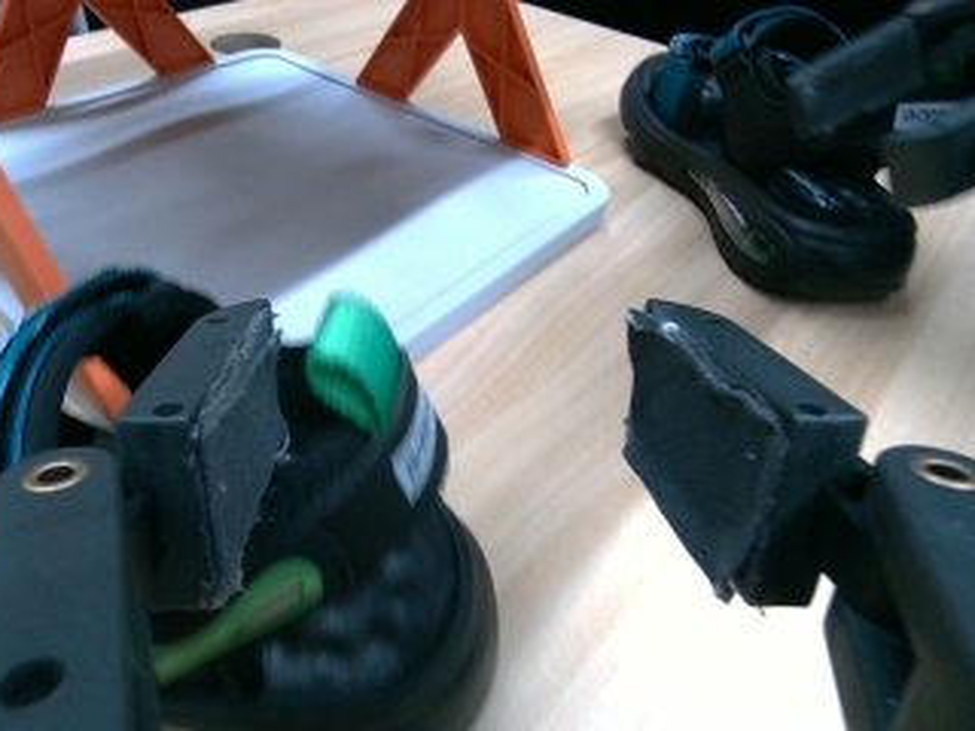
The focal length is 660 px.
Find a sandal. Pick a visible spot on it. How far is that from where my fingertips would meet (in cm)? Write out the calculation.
Where the fingertips would meet: pixel (440, 337), depth ≈ 10.8 cm
Sandal: pixel (811, 229), depth ≈ 26.4 cm
Ahead = object depth - fingertip depth = 26.4 - 10.8 = 15.6 cm
Right of the fingertips ≈ 15.6 cm
Down from the fingertips ≈ -5.0 cm
Straight-line distance = sqrt(ahead^2 + right^2 + down^2) = sqrt(15.6^2 + 15.6^2 + (-5.0)^2) = 22.6 cm
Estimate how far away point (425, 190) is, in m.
0.306
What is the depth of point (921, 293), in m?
0.288
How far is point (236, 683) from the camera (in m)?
0.128
